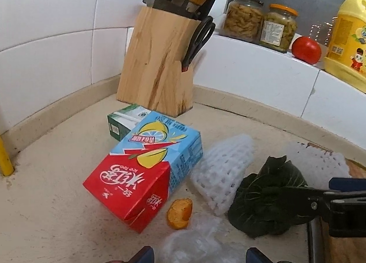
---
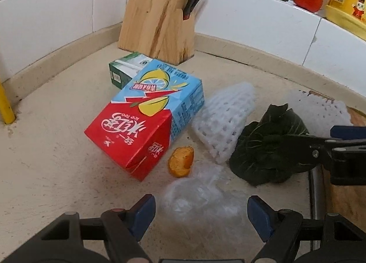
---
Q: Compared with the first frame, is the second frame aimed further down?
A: yes
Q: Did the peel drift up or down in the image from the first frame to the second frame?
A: up
